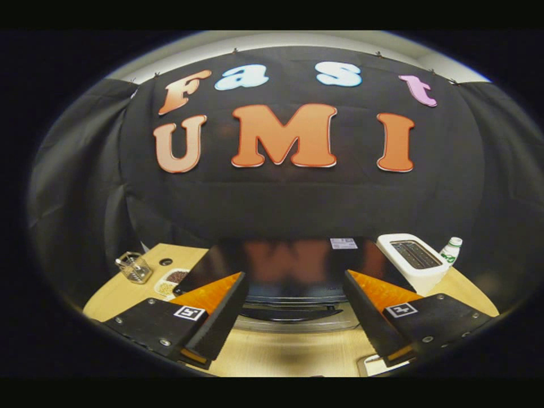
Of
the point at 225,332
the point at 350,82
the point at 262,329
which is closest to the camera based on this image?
the point at 225,332

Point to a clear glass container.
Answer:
(135, 267)

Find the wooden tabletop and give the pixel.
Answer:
[290,353]

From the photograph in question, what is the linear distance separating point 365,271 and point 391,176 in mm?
505

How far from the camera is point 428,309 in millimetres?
51

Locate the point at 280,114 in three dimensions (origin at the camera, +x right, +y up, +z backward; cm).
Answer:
(2.1, 37.1, -59.5)

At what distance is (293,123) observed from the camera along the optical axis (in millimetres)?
599

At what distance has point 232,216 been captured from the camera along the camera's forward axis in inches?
29.32

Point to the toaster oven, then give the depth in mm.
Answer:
(290, 270), 288 mm

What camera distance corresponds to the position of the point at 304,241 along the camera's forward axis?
1.279 feet

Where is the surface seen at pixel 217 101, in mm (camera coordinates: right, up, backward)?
(-235, 472, -619)

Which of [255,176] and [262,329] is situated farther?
[255,176]

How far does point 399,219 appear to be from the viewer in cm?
61.2

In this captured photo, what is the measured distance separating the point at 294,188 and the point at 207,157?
0.376 m

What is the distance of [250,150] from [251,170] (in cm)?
8.5

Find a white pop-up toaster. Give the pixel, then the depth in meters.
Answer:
[413,260], 0.295 meters

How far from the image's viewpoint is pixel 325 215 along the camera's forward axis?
66.8cm

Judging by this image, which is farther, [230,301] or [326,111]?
[326,111]

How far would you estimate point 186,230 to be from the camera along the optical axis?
2.681ft

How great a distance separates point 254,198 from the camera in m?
0.706

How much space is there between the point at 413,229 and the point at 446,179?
0.302 metres

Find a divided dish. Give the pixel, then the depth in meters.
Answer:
(170, 282), 0.503 meters

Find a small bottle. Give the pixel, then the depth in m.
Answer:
[451,250], 0.283 m
